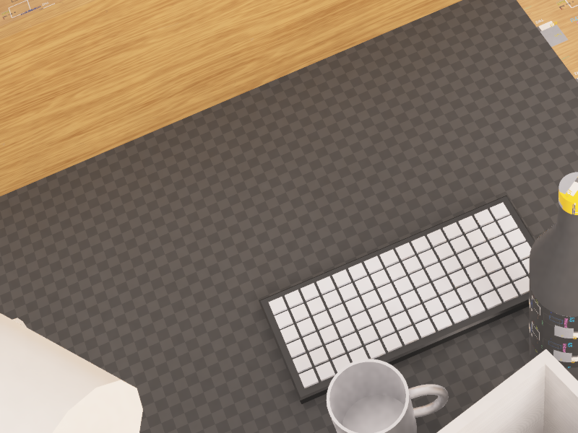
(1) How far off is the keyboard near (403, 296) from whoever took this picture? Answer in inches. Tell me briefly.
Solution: The depth at the keyboard near (403, 296) is 45.0 inches.
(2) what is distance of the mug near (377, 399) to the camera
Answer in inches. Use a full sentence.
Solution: Seen from the camera, the mug near (377, 399) lies at a depth of 43.4 inches.
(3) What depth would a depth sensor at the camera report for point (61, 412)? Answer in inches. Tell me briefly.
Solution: The depth of point (61, 412) is 24.1 inches.
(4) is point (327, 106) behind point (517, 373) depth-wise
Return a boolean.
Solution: true
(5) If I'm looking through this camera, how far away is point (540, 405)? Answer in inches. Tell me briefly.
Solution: The image puts point (540, 405) at a depth of 38.7 inches.
